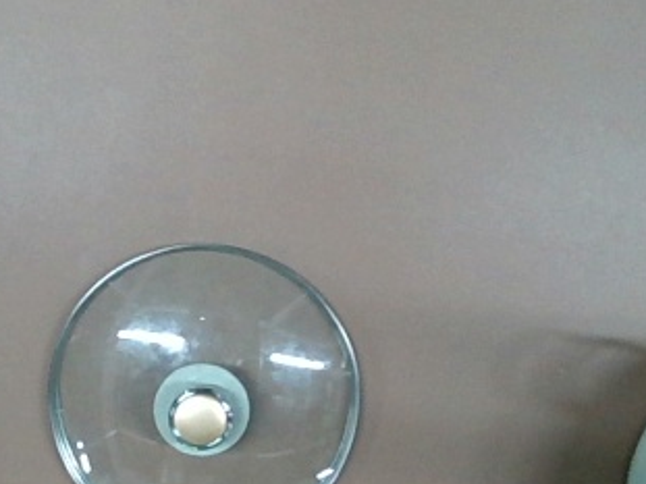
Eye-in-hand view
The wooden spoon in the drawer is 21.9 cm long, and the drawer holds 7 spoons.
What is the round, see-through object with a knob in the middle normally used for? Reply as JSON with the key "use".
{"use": "covering a pot or pan"}

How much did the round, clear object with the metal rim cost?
I can't tell its price from the photo.

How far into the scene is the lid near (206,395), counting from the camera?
about 56.1 cm

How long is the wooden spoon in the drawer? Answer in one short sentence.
The wooden spoon is 21.9 cm long.

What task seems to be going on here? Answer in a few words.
Probably picking up or placing a lid

